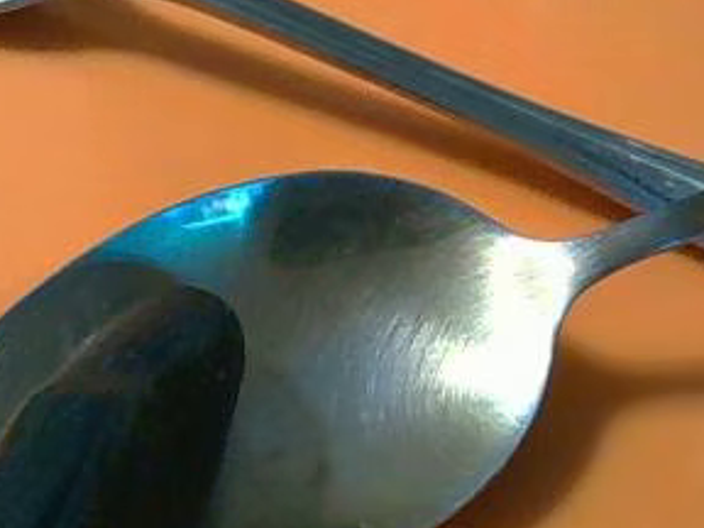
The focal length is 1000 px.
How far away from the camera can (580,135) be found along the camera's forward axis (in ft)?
0.43

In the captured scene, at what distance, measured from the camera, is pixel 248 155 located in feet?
0.44

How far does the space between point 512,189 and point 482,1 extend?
38mm

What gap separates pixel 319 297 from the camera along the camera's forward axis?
112mm

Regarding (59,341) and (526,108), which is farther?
(526,108)

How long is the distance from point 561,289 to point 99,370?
51 mm

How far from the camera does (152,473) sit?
7.6 centimetres

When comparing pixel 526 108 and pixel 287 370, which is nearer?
pixel 287 370

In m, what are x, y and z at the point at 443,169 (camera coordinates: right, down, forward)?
(0.013, -0.013, 0.136)

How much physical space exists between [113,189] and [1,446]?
0.06m

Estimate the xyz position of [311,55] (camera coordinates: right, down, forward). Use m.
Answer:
(-0.005, -0.029, 0.137)

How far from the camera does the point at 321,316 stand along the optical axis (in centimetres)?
11.0

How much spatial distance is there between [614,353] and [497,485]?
23mm

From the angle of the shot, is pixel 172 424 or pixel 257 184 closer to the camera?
pixel 172 424

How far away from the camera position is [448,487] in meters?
0.10

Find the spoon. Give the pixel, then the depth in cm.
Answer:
[326, 363], 10.8 cm

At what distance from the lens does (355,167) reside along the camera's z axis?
0.13 metres

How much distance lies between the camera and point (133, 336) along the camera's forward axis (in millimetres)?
90
